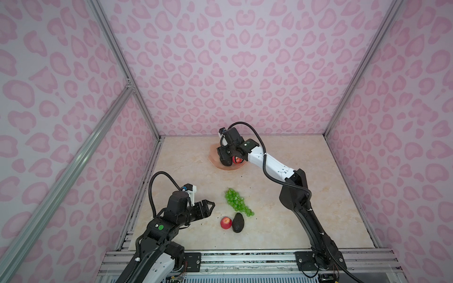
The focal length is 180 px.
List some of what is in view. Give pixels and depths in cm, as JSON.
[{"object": "dark avocado", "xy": [237, 225], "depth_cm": 80.0}, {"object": "diagonal aluminium frame bar", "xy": [128, 89], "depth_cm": 90.8}, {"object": "green fake grape bunch", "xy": [232, 197], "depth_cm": 90.7}]
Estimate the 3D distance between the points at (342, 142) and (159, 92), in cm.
115.3
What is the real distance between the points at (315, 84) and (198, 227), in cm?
97.9
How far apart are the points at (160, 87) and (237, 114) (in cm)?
47.6
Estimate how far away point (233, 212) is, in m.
0.886
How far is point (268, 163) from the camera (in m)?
0.638
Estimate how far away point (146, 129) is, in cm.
116.5
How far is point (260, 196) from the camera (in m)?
0.948
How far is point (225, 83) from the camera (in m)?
0.990
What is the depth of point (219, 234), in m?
0.827
